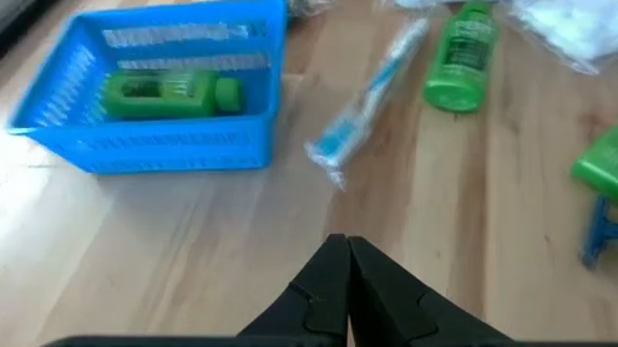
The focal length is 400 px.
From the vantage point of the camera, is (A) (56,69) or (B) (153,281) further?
(A) (56,69)

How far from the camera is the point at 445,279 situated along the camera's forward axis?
0.208m

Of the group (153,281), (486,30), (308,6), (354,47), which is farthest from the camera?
(308,6)

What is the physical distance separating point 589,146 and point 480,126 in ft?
0.213

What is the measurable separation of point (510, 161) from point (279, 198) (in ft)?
0.471

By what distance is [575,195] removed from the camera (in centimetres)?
22.8

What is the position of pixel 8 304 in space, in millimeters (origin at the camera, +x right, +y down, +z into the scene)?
(-172, 75, 225)

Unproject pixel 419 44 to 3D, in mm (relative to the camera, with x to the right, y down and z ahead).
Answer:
(86, -100, 318)

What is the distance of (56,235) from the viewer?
24.9 cm

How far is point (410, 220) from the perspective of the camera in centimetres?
23.0

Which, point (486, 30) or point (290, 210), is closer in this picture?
point (290, 210)

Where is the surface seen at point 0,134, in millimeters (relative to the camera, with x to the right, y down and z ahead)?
(-237, -30, 309)

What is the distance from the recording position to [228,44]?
0.973 ft

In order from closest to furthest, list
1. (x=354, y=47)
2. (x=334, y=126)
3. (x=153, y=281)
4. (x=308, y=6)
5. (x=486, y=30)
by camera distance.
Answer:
1. (x=153, y=281)
2. (x=334, y=126)
3. (x=486, y=30)
4. (x=354, y=47)
5. (x=308, y=6)

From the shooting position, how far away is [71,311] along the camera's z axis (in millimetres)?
219

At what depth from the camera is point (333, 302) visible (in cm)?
6.8

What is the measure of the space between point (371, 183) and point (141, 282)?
0.146 m

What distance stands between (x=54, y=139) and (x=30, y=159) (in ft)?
0.262

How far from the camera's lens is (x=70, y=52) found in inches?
10.98

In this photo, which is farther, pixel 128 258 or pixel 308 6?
pixel 308 6

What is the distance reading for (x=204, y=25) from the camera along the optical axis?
0.945ft

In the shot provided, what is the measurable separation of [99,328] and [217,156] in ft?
0.379
